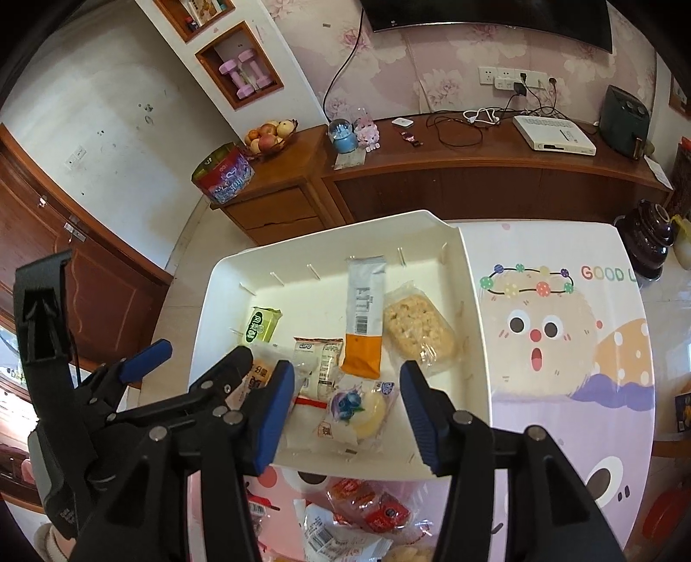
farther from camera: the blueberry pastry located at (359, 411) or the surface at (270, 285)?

the surface at (270, 285)

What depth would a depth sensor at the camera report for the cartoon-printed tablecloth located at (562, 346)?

around 21.5 cm

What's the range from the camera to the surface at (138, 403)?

around 133.5 cm

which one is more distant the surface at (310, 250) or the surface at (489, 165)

the surface at (489, 165)

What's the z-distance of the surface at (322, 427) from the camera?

around 22.8 cm

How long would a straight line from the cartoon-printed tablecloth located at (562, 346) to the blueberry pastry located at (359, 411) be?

around 23.2 cm

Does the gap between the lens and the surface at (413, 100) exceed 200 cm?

no

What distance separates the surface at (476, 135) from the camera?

around 80.1 cm

